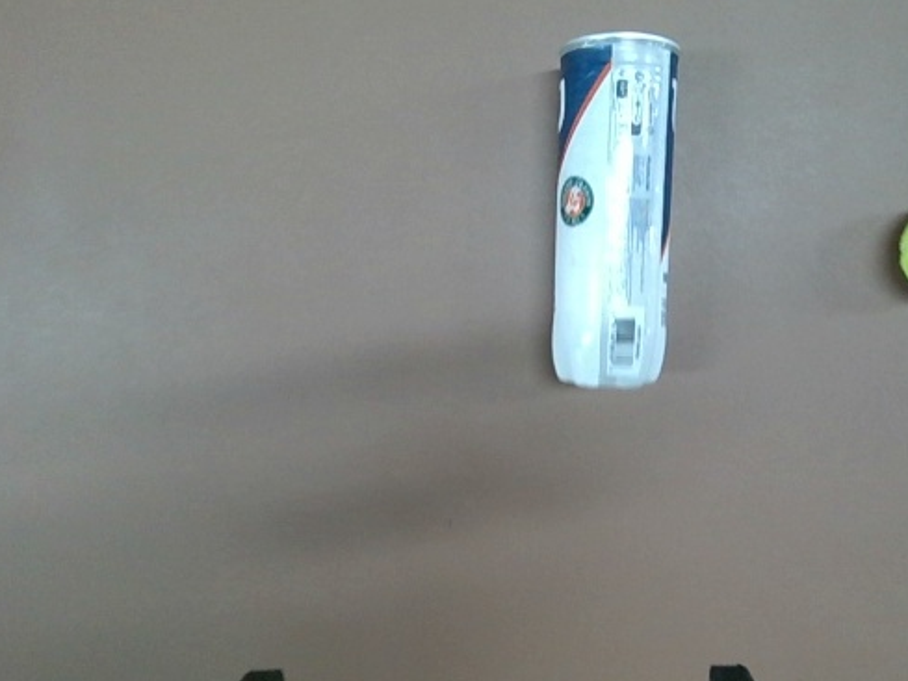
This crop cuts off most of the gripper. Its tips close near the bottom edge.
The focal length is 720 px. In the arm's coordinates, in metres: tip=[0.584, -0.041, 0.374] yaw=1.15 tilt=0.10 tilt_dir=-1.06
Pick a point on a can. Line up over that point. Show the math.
Can: at (619, 78)
Going straight down, the gripper lands at: (555, 400)
Error right in the picture ≈ 0.041 m
Error up in the picture ≈ 0.205 m
Picture right, in the arm's axes = (cos(yaw), sin(yaw)) = (cos(1.15), sin(1.15)) = (0.408, 0.913)
Picture up, in the arm's axes = (-sin(yaw), cos(yaw)) = (-0.913, 0.408)
Move = error right · picture right + error up · picture up = 0.041 · (0.408, 0.913) + 0.205 · (-0.913, 0.408) = (-0.170, 0.121) m
Goal = tip + move = (0.584, -0.041) + (-0.170, 0.121) = (0.414, 0.080) m
Distance to move = √((-0.170)² + 0.121²) = 0.209 m
Lined up already (within 0.02 m)? 0.209 ≥ 0.02, so no
